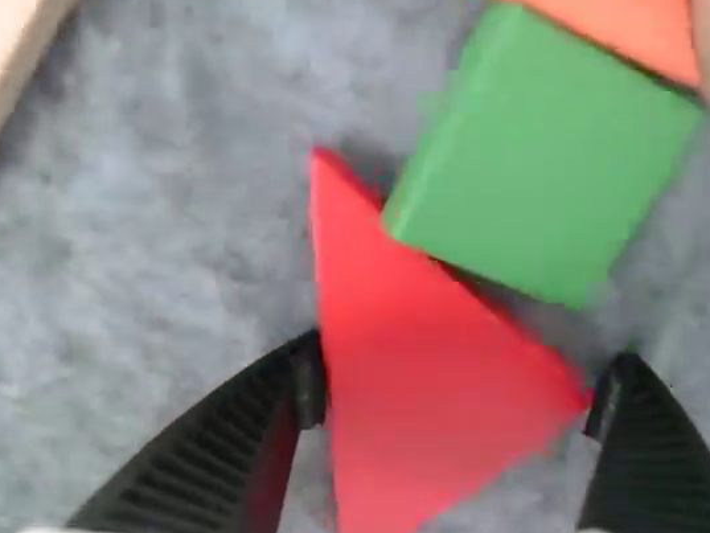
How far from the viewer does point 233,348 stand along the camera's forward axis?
0.382ft

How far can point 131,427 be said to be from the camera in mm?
127

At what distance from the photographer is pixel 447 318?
0.338ft

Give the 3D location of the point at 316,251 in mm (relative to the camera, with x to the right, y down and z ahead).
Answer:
(-6, -2, 100)

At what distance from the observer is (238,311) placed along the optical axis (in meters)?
0.113

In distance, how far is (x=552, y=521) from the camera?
0.132 m

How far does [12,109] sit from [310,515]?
101 mm

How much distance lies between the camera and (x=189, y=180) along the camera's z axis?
0.102 meters

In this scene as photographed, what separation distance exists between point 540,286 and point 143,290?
0.072 metres

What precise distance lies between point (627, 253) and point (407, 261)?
3.8 cm

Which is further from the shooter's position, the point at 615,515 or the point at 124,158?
the point at 124,158

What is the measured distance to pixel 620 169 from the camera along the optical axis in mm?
91

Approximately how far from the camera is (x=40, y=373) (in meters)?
0.123

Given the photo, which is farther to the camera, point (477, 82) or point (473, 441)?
point (473, 441)

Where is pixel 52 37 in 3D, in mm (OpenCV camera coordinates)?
(-46, -35, 92)

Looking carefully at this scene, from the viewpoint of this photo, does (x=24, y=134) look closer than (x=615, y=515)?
No

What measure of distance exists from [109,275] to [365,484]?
65 mm

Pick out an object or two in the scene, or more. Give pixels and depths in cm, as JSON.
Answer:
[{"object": "green square", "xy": [545, 156], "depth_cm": 8.8}, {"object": "red triangle", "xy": [433, 367], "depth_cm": 10.7}]
